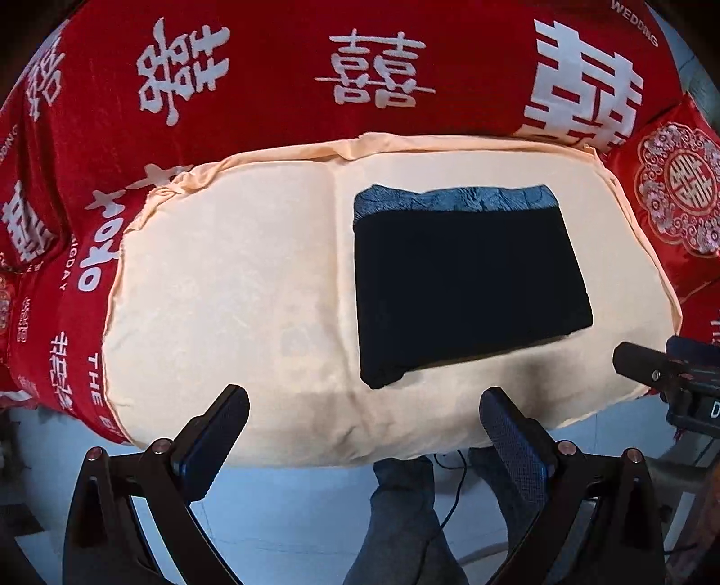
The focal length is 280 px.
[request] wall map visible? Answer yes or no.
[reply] No
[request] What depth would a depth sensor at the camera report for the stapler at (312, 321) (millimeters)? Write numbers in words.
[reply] Not found
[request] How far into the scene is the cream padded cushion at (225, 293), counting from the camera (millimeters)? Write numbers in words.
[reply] Three hundred sixty millimetres
